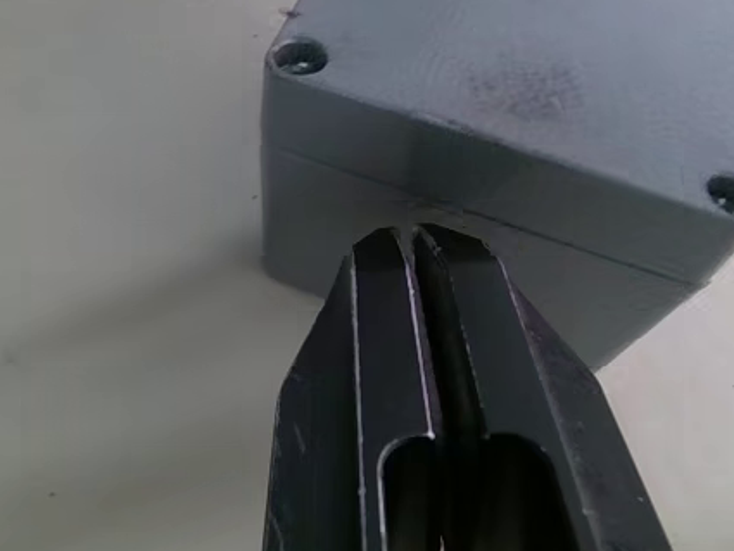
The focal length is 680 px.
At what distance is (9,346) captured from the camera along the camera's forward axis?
123 millimetres

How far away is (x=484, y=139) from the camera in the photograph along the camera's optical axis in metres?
0.09

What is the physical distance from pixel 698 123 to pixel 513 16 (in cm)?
3.1

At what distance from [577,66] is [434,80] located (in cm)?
2.2

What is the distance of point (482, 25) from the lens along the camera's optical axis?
0.321 ft

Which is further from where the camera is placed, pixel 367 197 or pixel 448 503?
pixel 367 197

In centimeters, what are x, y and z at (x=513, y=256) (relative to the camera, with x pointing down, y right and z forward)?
(-0.3, 2.2, 10.3)

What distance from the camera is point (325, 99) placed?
88 millimetres

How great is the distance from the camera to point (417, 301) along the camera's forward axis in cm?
8.2

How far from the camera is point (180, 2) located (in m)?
0.18

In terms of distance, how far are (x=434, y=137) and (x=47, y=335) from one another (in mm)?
82

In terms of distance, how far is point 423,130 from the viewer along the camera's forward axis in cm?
8.8

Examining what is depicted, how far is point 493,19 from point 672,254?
0.04 metres

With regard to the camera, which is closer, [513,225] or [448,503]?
[448,503]

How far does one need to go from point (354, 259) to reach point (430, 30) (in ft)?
0.12

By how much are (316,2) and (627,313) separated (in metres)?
0.07

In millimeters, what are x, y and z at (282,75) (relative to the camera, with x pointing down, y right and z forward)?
(-26, -11, 87)

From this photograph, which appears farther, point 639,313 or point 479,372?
point 639,313

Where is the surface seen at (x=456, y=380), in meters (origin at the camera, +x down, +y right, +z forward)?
(0.010, 0.009, 0.069)

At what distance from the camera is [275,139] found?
9.6cm

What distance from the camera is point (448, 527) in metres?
0.07
